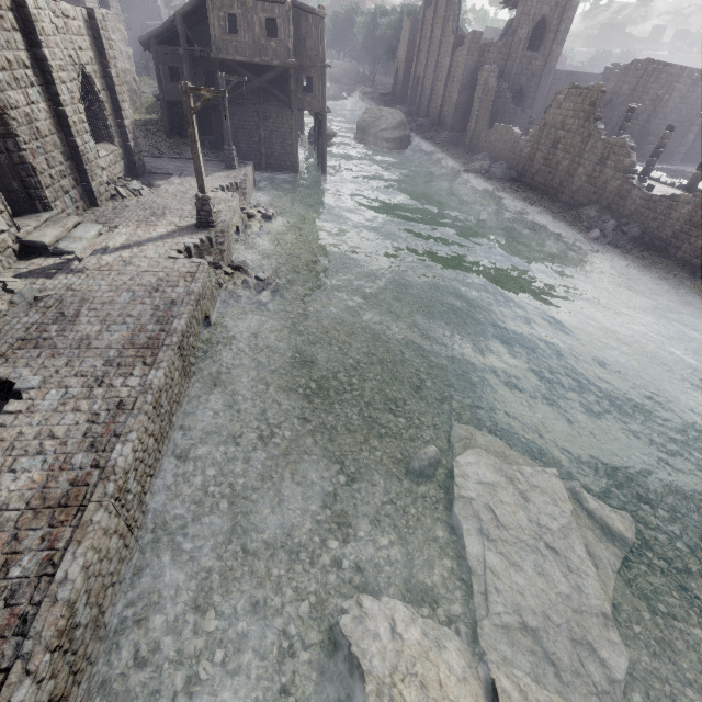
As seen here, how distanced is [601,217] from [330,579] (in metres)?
26.8

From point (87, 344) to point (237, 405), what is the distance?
3.86 meters

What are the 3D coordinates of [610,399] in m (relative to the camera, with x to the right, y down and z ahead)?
(8.86, 1.67, 11.98)

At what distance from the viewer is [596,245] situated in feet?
70.6

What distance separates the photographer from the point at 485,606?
6719 millimetres

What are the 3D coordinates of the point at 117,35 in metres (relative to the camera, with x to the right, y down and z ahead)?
(-19.96, -27.01, 30.06)

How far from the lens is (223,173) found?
21.2 meters

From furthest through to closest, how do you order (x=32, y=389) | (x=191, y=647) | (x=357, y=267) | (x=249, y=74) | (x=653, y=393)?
(x=249, y=74) > (x=357, y=267) > (x=653, y=393) > (x=32, y=389) > (x=191, y=647)

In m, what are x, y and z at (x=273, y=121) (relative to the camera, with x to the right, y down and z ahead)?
(-5.71, -16.97, 25.92)

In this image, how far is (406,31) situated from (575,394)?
224 ft

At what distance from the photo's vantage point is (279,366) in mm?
11219

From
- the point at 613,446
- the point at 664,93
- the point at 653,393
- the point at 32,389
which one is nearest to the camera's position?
the point at 32,389

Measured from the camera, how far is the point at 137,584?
6.27 meters

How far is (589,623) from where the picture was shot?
21.5ft

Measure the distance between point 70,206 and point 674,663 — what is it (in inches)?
866

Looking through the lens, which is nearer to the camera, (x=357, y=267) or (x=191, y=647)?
(x=191, y=647)

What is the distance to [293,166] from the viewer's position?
27.9 meters

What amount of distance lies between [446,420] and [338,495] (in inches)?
162

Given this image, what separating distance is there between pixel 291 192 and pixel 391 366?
1889 cm

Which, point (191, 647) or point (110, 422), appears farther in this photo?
point (110, 422)

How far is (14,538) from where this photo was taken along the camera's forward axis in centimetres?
520

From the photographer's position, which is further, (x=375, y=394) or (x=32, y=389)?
(x=375, y=394)

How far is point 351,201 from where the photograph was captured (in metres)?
26.0
